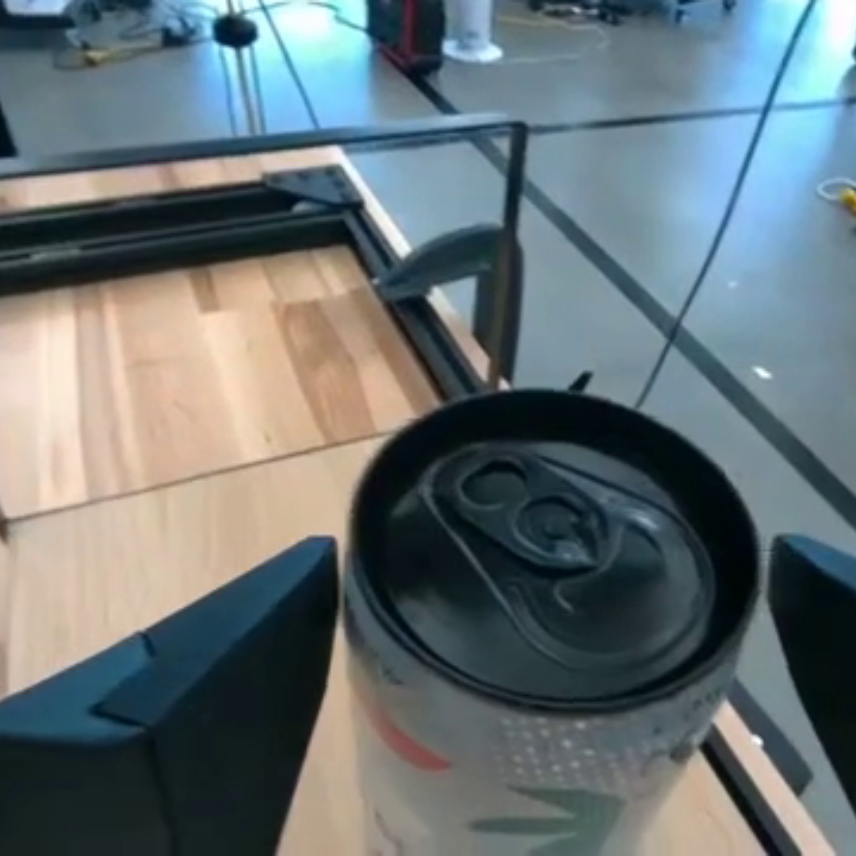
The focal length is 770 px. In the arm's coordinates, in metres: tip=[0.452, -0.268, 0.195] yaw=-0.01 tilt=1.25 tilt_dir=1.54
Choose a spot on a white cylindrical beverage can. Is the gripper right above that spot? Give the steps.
White cylindrical beverage can: at (552, 583)
Spot straight below the gripper: (564, 562)
Offset right in the image ≈ -0.003 m
Offset up in the image ≈ -0.010 m
Image right, in the arm's axes = (cos(yaw), sin(yaw)) = (cos(-0.01), sin(-0.01)) = (1.000, -0.010)
Image up, in the arm's axes = (-sin(yaw), cos(yaw)) = (0.010, 1.000)
Move = offset right * image right + offset up * image up = -0.003 * (1.000, -0.010) + (-0.010) * (0.010, 1.000) = (-0.003, -0.010) m
New position = tip + move = (0.452, -0.268) + (-0.003, -0.010) = (0.449, -0.278) m
Length of the move = sqrt((-0.003)^2 + (-0.010)^2) = 0.010 m
Lined up (within 0.02 m)? 0.010 < 0.02, so yes
